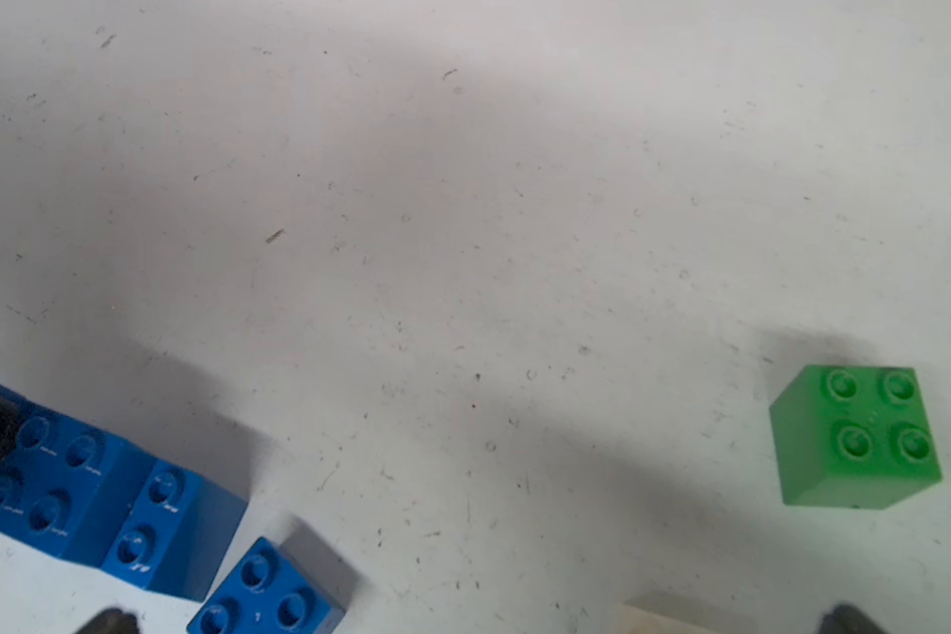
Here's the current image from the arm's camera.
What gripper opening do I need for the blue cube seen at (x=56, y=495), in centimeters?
The blue cube seen at (x=56, y=495) measures 3.6 centimeters across.
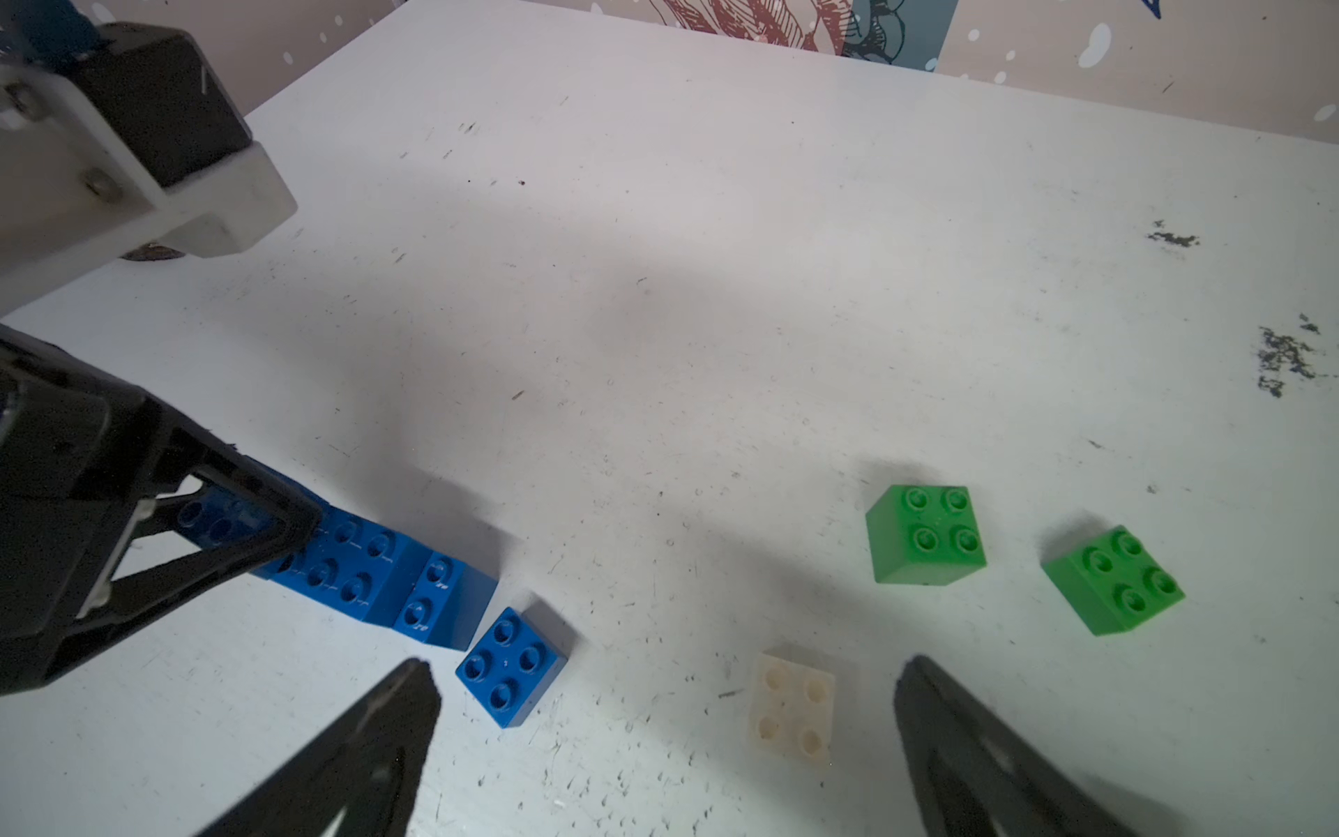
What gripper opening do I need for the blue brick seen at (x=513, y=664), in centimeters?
The blue brick seen at (x=513, y=664) measures 3.5 centimeters across.
